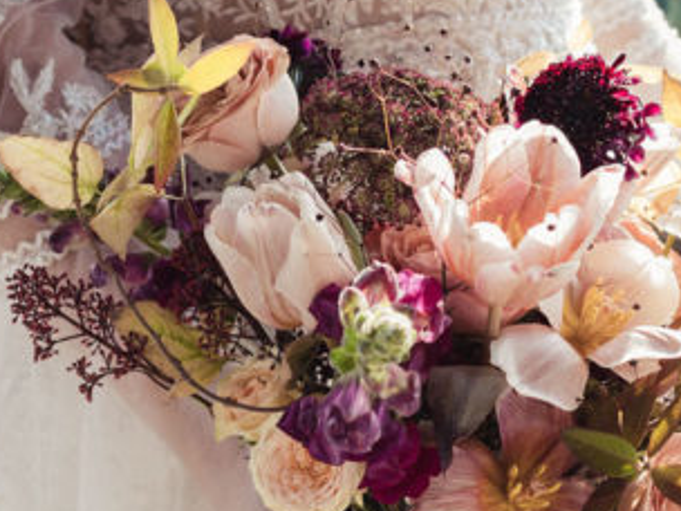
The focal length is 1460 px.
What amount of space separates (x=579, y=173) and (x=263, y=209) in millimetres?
168

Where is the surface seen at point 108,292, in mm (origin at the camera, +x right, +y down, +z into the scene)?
(-141, 23, 901)

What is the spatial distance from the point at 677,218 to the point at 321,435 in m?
0.23

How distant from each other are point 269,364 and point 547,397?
17cm

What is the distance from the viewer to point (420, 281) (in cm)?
71

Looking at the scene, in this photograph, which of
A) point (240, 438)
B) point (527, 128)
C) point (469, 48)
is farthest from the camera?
point (469, 48)

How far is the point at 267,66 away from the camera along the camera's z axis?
0.86 m

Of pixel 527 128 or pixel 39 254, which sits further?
pixel 39 254

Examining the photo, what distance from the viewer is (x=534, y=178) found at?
0.78 meters

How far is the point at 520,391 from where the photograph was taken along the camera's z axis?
71 cm

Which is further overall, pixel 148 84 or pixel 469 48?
pixel 469 48

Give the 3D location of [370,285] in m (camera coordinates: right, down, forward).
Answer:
(0.01, 0.01, 0.70)

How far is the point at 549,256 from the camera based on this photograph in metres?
0.74

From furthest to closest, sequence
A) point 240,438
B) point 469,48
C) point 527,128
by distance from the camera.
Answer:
point 469,48
point 240,438
point 527,128

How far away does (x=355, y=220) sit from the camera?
815mm

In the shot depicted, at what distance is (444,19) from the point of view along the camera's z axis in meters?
1.15

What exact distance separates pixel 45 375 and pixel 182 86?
0.31 meters

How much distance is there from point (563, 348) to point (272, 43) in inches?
10.8

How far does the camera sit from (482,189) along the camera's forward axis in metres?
0.77

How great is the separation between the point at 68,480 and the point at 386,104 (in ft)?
1.27

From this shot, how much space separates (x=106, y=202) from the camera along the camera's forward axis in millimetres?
823

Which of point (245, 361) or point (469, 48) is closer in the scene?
point (245, 361)

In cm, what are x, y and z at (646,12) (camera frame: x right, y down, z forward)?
(30, -24, 144)
